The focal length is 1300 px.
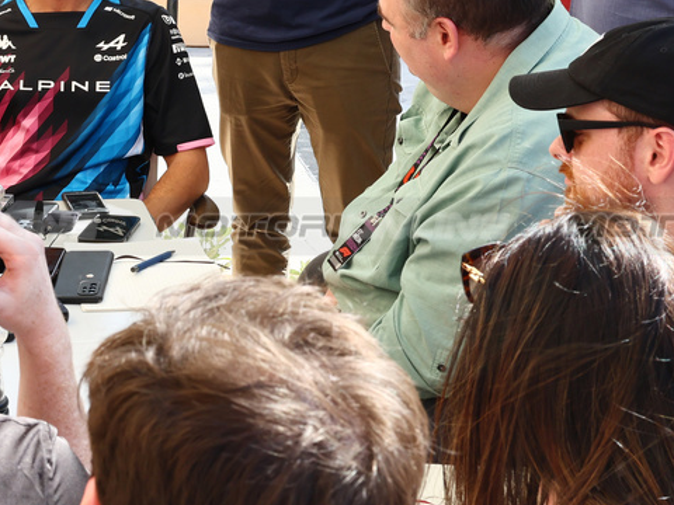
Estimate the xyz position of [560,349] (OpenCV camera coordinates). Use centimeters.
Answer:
(26, 11, 160)

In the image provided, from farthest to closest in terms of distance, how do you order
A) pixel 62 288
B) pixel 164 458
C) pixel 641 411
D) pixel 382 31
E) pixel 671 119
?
1. pixel 382 31
2. pixel 62 288
3. pixel 671 119
4. pixel 641 411
5. pixel 164 458

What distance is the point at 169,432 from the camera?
1020mm

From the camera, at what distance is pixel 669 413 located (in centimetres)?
158

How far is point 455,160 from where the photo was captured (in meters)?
2.77

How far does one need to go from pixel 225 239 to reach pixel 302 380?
2.11 meters

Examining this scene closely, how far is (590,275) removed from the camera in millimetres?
1613

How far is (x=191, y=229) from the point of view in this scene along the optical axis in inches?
143

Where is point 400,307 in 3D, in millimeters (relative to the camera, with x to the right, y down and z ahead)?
(124, 111, 2690)

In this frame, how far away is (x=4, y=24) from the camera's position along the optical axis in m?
3.74

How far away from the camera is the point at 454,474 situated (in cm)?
173

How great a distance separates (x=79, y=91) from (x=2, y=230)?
173 cm

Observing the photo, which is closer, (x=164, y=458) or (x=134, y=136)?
(x=164, y=458)

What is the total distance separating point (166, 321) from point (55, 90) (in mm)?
2713

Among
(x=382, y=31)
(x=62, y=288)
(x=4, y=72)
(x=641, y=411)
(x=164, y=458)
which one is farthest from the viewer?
(x=382, y=31)

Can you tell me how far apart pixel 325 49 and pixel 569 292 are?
2.82 m

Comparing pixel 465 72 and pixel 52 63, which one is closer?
pixel 465 72

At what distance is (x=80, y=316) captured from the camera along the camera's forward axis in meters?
2.66

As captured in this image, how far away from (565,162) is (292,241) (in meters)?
2.22

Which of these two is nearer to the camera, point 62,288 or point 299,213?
point 62,288

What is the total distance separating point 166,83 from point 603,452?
2.48 meters

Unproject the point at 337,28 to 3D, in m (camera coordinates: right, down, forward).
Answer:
(0.00, -0.73, 4.30)

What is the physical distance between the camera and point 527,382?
161 cm
